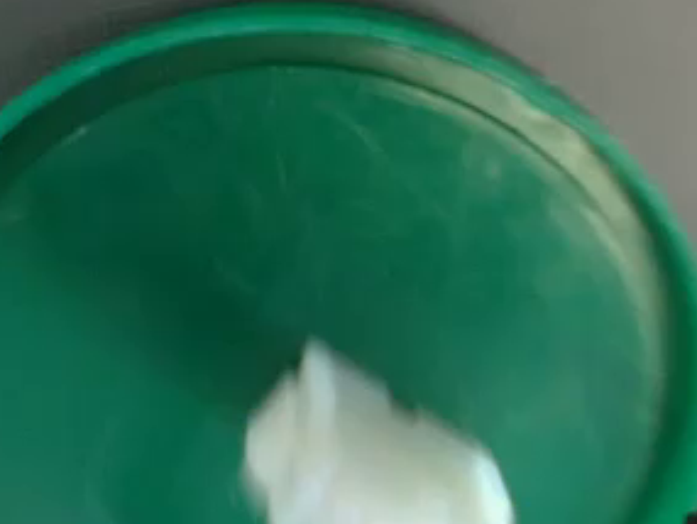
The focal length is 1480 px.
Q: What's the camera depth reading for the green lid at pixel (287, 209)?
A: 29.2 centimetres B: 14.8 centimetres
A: B
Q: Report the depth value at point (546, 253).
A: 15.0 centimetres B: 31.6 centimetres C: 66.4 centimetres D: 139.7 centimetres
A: A
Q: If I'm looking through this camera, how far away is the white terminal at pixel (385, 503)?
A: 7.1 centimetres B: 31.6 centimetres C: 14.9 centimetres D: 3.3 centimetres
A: C
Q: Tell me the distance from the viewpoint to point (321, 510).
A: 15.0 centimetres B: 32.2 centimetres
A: A
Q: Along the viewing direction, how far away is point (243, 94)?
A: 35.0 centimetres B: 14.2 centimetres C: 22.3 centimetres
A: B
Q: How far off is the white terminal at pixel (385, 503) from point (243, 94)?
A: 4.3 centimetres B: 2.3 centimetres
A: A
